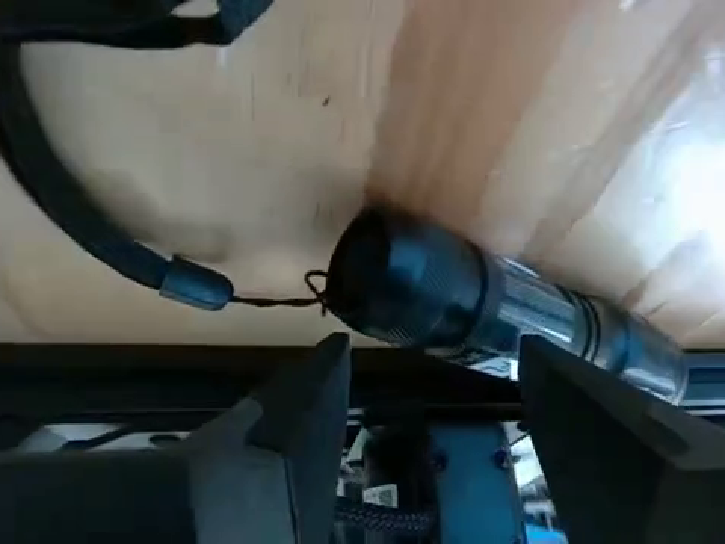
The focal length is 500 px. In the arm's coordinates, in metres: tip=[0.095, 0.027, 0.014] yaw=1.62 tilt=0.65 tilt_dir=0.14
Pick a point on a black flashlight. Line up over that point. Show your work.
Black flashlight: at (491, 315)
Spot straight below the gripper: (446, 357)
Offset right in the image ≈ 0.009 m
Offset up in the image ≈ 0.010 m
Image right, in the arm's axes = (cos(yaw), sin(yaw)) = (cos(1.62), sin(1.62)) = (-0.049, 0.999)
Image up, in the arm's axes = (-sin(yaw), cos(yaw)) = (-0.999, -0.049)
Move = offset right * image right + offset up * image up = 0.009 * (-0.049, 0.999) + 0.010 * (-0.999, -0.049) = (-0.010, 0.009) m
Goal = tip + move = (0.095, 0.027) + (-0.010, 0.009) = (0.085, 0.036) m
Length of the move = sqrt((-0.010)^2 + 0.009^2) = 0.013 m
Lined up already (within 0.02 m)? 0.013 < 0.02, so yes
